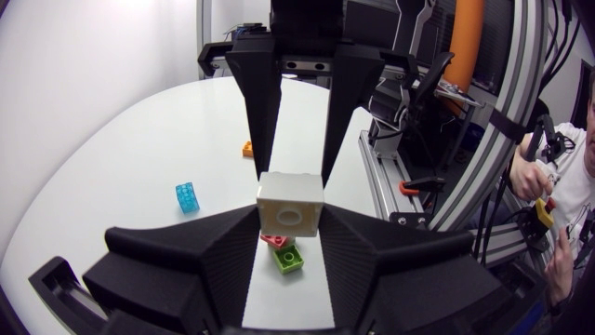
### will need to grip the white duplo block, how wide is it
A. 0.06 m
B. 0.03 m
B.

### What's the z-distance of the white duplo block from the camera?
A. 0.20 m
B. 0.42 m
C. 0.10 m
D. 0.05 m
C.

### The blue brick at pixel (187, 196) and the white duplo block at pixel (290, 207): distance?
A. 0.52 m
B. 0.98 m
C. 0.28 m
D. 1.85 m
C.

